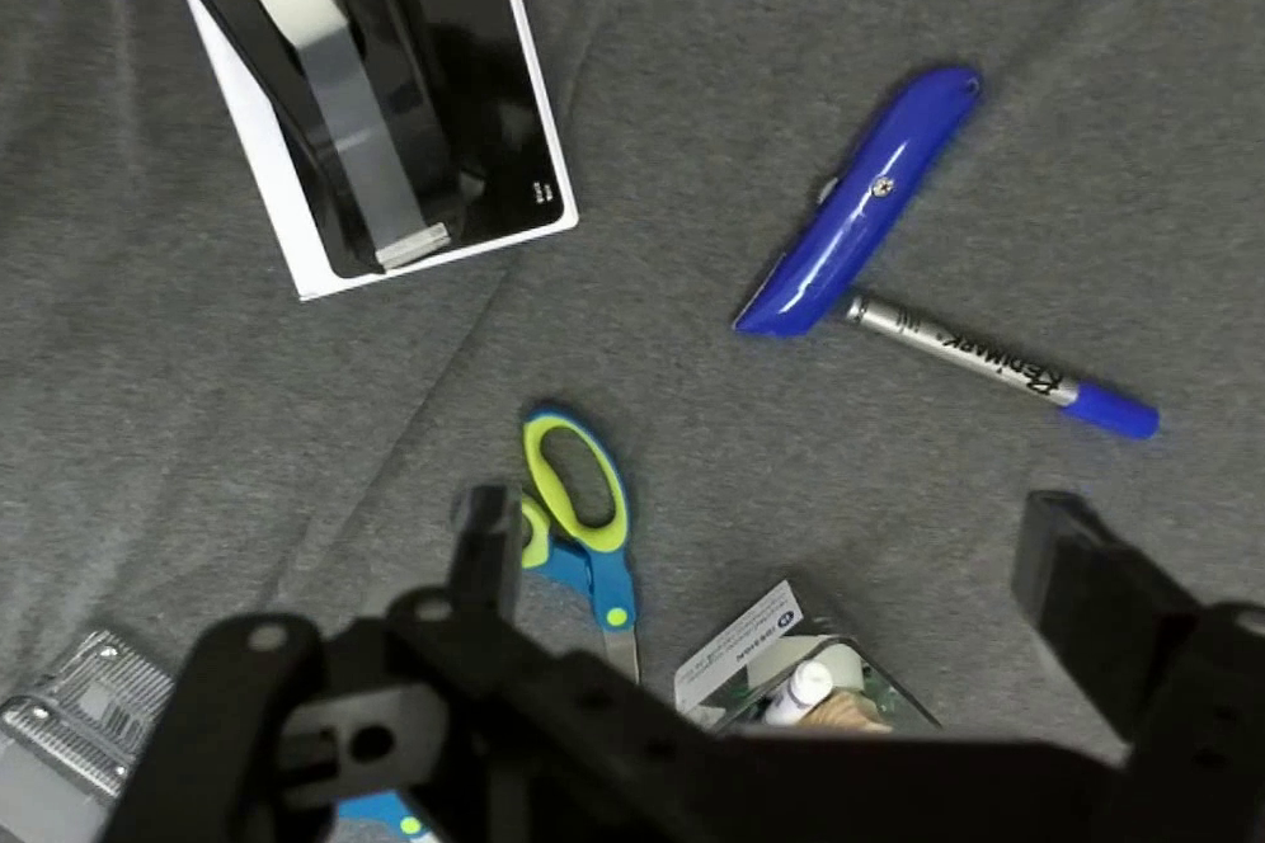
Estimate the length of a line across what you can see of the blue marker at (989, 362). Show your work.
Actual span ~ 15.7 cm
Opposite edges: (847, 305), (1156, 429)
Apparent span = sqrt((1156 - 847)**2 + (429 - 305)**2) = 333 px
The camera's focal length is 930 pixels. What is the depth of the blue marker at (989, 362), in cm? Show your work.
Depth = focal length * actual span / apparent span = 930 * 15.7 / 333 = 43.8 cm
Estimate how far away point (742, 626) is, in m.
0.474
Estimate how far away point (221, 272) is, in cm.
40.3
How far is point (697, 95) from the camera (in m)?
0.391
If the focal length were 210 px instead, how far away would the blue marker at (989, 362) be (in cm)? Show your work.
Depth = focal length * actual span / apparent span = 210 * 15.7 / 333 = 9.9 cm
